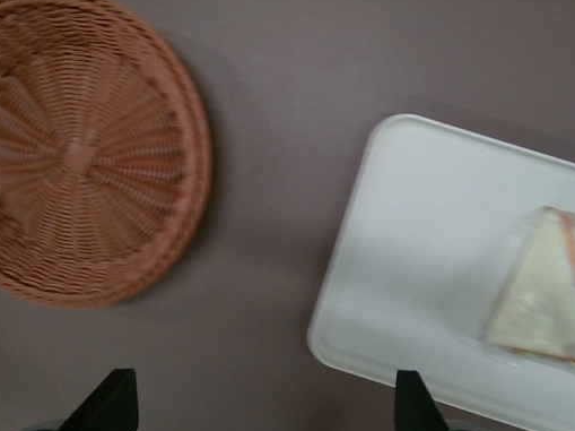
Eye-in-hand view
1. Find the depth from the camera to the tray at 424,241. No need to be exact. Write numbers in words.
forty-three centimetres
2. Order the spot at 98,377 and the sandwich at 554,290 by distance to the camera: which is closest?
the sandwich at 554,290
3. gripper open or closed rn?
Open
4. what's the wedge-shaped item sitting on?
The wedge-shaped item is on the white tray.
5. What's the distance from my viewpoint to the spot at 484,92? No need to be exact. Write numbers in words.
forty-one centimetres
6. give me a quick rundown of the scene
A round reddish-brown wicker basket sits at the left on a plain grey-brown surface, and a white rectangular tray is at the right. The tray holds a pale wedge that looks like a sandwich, cut off by the photo's edge. Two dark gripper fingertips show at the bottom.
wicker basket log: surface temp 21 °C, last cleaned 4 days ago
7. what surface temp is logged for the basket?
21 °C
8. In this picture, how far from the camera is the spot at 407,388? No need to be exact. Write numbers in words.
thirteen centimetres
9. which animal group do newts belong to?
Newts are amphibians.
